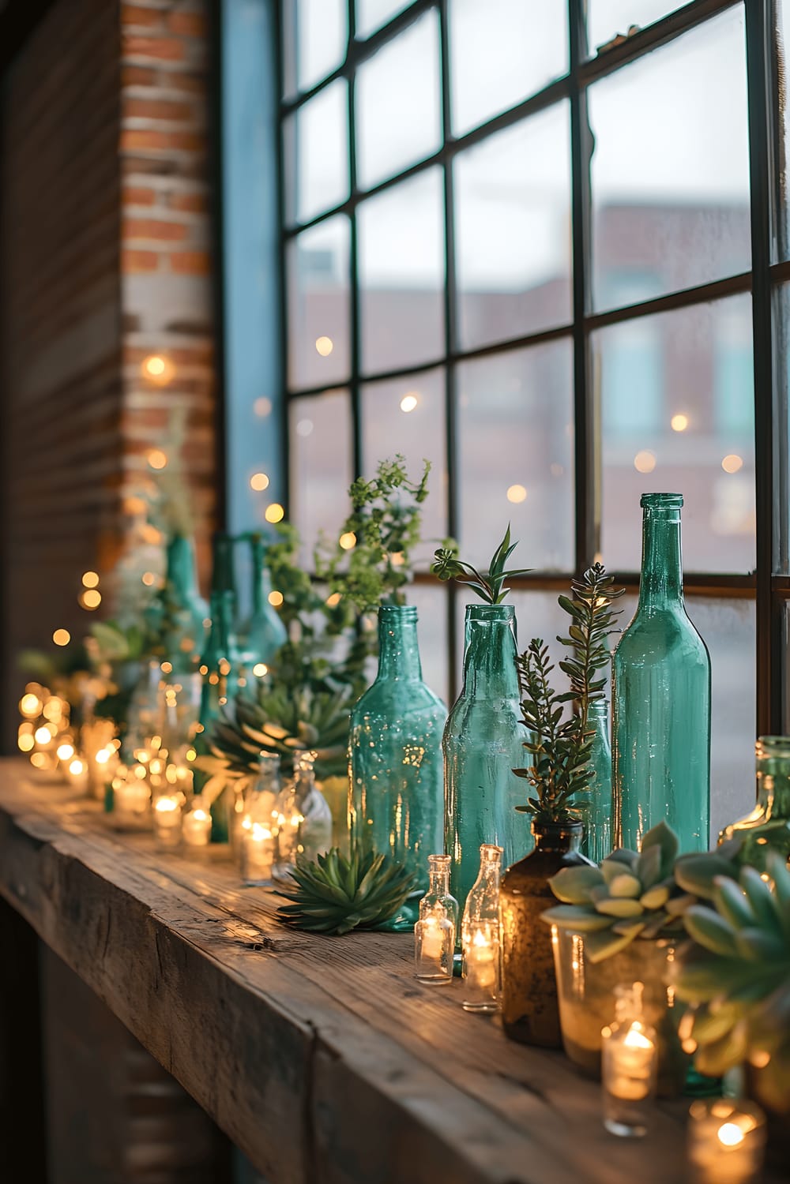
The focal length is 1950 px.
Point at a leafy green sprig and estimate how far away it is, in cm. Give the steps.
Pixel: (546, 703)
Edge pixels: (543, 822), (593, 563)
Span in pixels = √((593 − 543)² + (822 − 563)²) = 264 px
Physical span ≈ 19.0 cm
Depth = focal length × physical span ÷ span in pixels = 1950 × 19.0 ÷ 264 = 140.3 cm
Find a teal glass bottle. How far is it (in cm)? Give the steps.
Pixel: (662, 700)
Edge pixels: (662, 494), (680, 845)
Span in pixels = √((680 − 662)² + (845 − 494)²) = 351 px
Physical span ≈ 25.7 cm
Depth = focal length × physical span ÷ span in pixels = 1950 × 25.7 ÷ 351 = 142.8 cm
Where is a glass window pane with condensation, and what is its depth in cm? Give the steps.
Pixel: (680, 430)
Edge pixels: (678, 309), (687, 570)
Span in pixels = √((687 − 678)² + (570 − 309)²) = 261 px
Physical span ≈ 23.0 cm
Depth = focal length × physical span ÷ span in pixels = 1950 × 23.0 ÷ 261 = 171.8 cm
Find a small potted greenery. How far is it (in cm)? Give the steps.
Pixel: (553, 802)
Edge pixels: (517, 1039), (596, 563)
Span in pixels = √((596 − 517)² + (1039 − 563)²) = 483 px
Physical span ≈ 34.4 cm
Depth = focal length × physical span ÷ span in pixels = 1950 × 34.4 ÷ 483 = 138.9 cm
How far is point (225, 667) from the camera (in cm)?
205.2
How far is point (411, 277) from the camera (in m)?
2.261
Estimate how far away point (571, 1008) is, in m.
1.281
